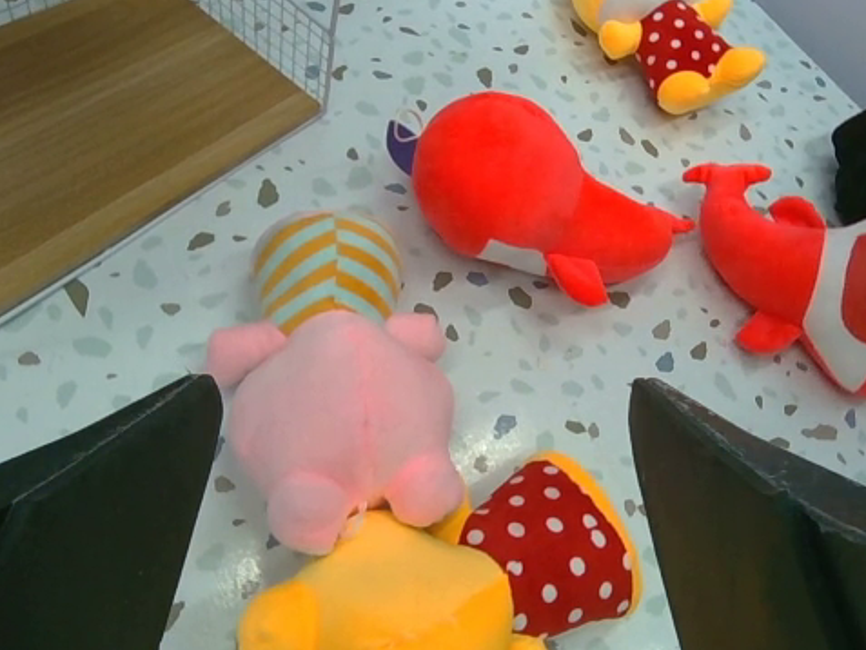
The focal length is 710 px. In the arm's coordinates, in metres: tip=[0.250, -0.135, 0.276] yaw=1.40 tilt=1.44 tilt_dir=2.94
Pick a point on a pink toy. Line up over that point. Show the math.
Pink toy: pixel (344, 405)
Spot straight below the gripper: (332, 577)
Offset right in the image ≈ -0.003 m
Offset up in the image ≈ 0.071 m
Image right, in the arm's axes = (cos(yaw), sin(yaw)) = (cos(1.40), sin(1.40)) = (0.170, 0.985)
Image up, in the arm's axes = (-sin(yaw), cos(yaw)) = (-0.985, 0.170)
Move = offset right * image right + offset up * image up = -0.003 * (0.170, 0.985) + 0.071 * (-0.985, 0.170) = (-0.070, 0.009) m
New position = tip + move = (0.250, -0.135) + (-0.070, 0.009) = (0.180, -0.126) m
Length of the move = sqrt((-0.070)^2 + 0.009^2) = 0.071 m
Already lined up (within 0.02 m)? 0.071 >= 0.02, so no
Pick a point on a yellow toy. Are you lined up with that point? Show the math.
Yellow toy: pixel (411, 614)
Spot straight below the gripper: (332, 577)
Offset right in the image ≈ 0.032 m
Offset up in the image ≈ -0.016 m
Image right, in the arm's axes = (cos(yaw), sin(yaw)) = (cos(1.40), sin(1.40)) = (0.170, 0.985)
Image up, in the arm's axes = (-sin(yaw), cos(yaw)) = (-0.985, 0.170)
Move = offset right * image right + offset up * image up = 0.032 * (0.170, 0.985) + (-0.016) * (-0.985, 0.170) = (0.021, 0.029) m
New position = tip + move = (0.250, -0.135) + (0.021, 0.029) = (0.271, -0.106) m
Length of the move = sqrt(0.021^2 + 0.029^2) = 0.036 m
Lined up (within 0.02 m)? 0.036 >= 0.02, so no
